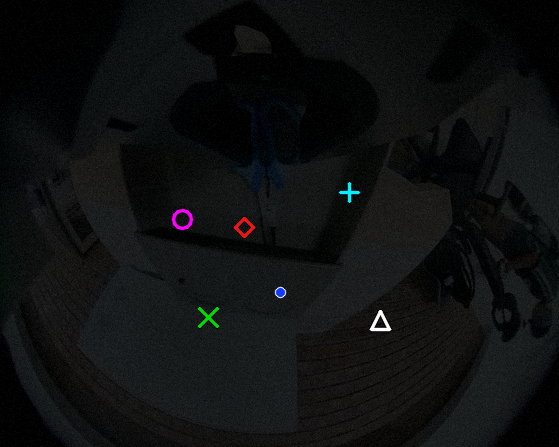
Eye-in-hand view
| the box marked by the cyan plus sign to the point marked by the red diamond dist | 12.2 centimeters |
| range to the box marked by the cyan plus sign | 13.0 centimeters |
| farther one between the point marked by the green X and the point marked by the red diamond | the point marked by the green X |
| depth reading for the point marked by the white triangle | 56.6 centimeters |
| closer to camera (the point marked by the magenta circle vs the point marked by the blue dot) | the point marked by the magenta circle |
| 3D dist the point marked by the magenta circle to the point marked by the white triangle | 99.5 centimeters |
